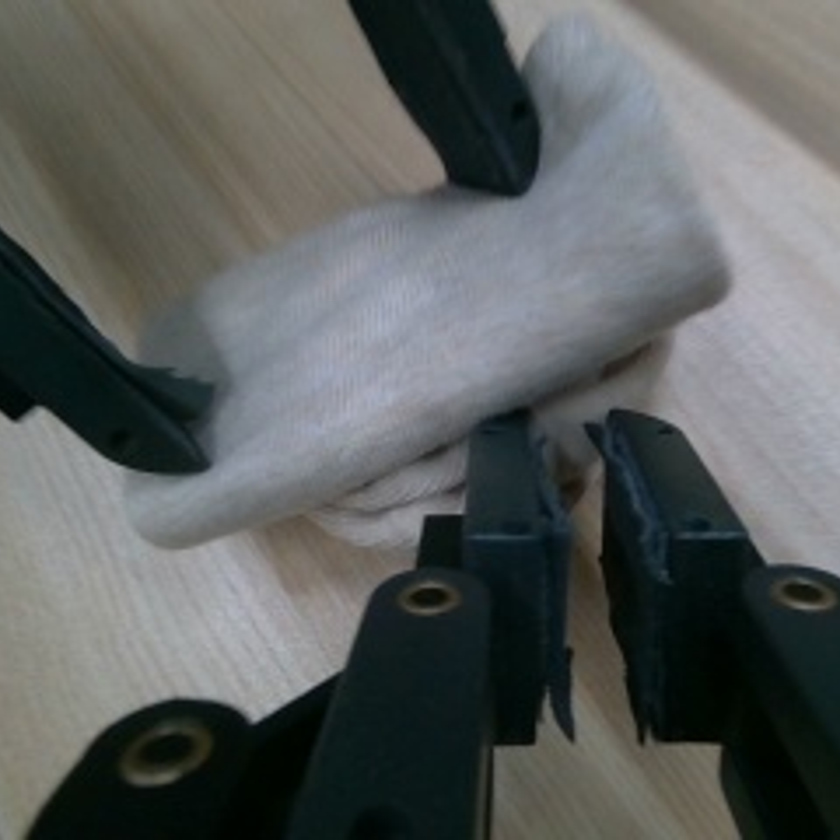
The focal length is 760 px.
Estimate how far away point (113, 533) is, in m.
0.129
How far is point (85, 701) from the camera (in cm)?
12.0
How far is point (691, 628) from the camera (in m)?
0.065
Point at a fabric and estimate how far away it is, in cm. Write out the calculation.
Location: (470, 306)
Opposite edges: (161, 544), (678, 160)
Apparent span = sqrt((678 - 161)**2 + (544 - 160)**2) = 644 px
Physical span ~ 8.2 cm
Depth = focal length * physical span / apparent span = 760 * 8.2 / 644 = 9.7 cm
